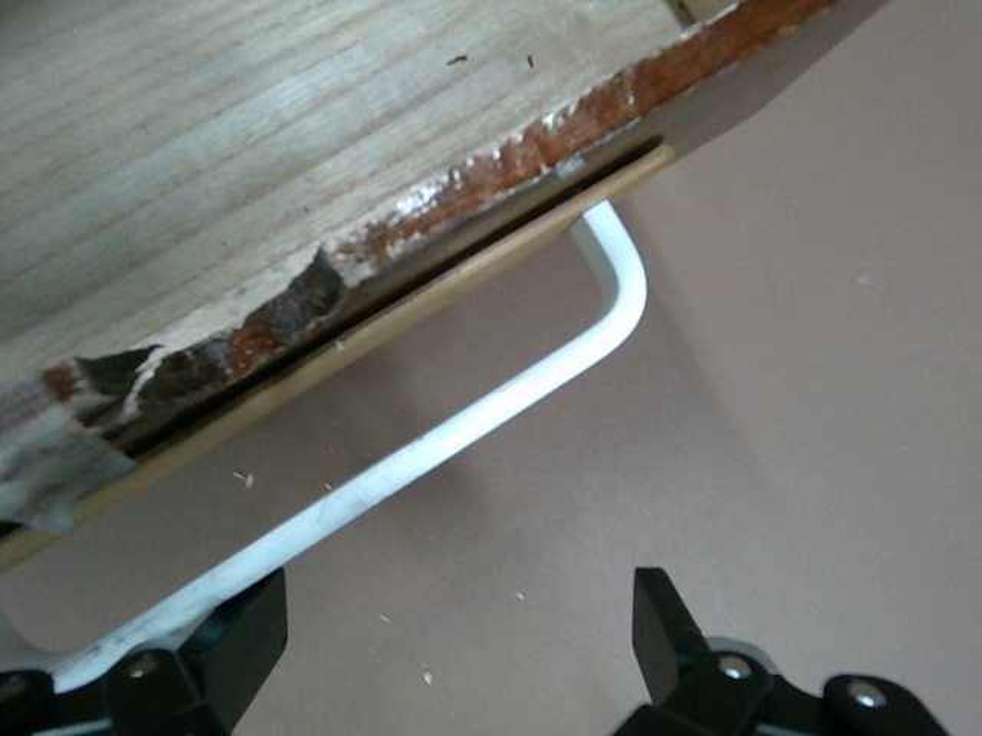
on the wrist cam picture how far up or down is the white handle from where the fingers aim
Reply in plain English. Nudge it 9.7 centimeters up.
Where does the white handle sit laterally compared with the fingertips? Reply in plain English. Maybe 3.6 centimeters right.
